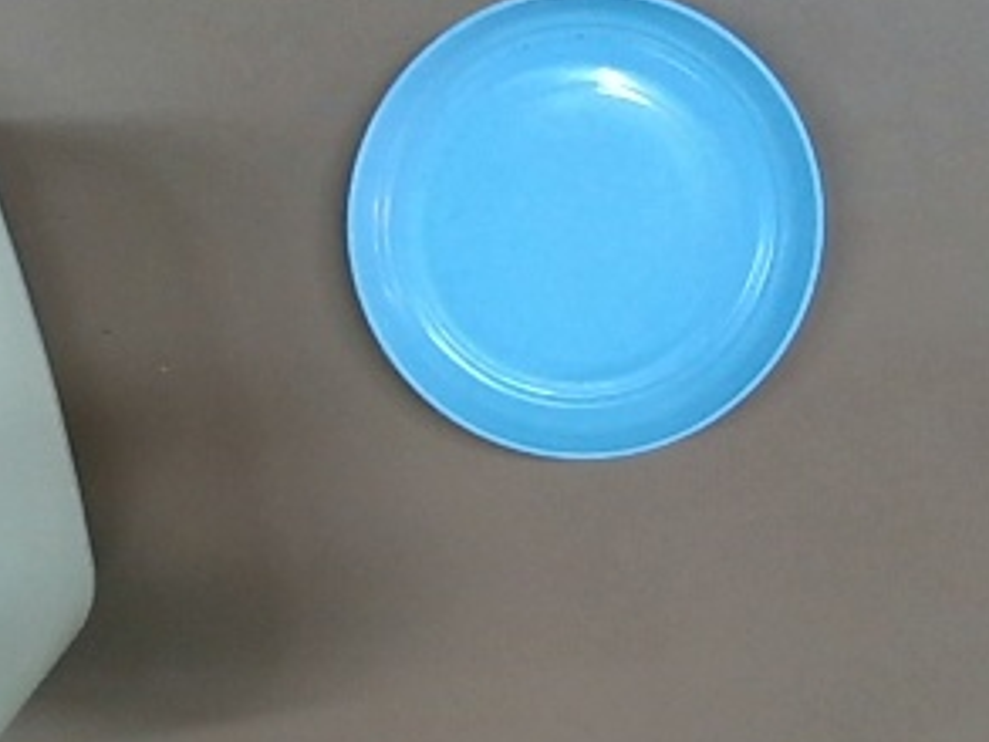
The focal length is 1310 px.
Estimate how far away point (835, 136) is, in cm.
56.3
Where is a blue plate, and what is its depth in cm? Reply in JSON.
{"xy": [585, 200], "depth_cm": 55.8}
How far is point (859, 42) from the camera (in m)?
0.556
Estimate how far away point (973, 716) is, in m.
0.607
